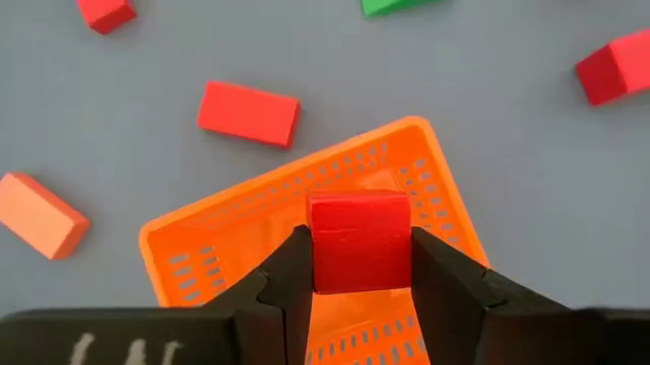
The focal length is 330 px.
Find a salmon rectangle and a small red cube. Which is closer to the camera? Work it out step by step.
Salmon rectangle: at (46, 222), depth ≈ 20.9 cm
Small red cube: at (360, 221), depth ≈ 9.4 cm
Compare the depths: 9.4 < 20.9
Answer: small red cube
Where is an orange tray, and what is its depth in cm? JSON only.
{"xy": [210, 239], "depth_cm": 20.8}
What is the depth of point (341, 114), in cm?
21.5
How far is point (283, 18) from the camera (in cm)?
22.2
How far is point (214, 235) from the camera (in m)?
0.21
